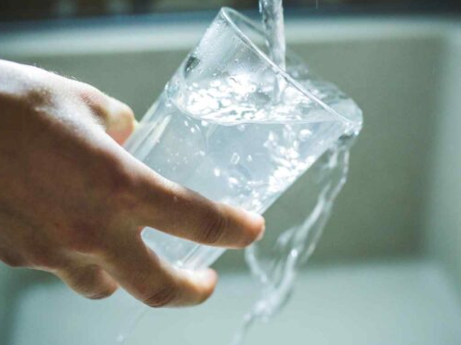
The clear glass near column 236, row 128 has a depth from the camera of 46.8 centimetres.
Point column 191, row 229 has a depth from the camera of 43.8 centimetres.
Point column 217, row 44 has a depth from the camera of 46.0 centimetres.
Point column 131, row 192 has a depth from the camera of 42.0 centimetres.
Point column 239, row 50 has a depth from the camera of 44.8 centimetres.
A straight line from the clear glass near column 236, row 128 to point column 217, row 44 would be 3.8 centimetres long.
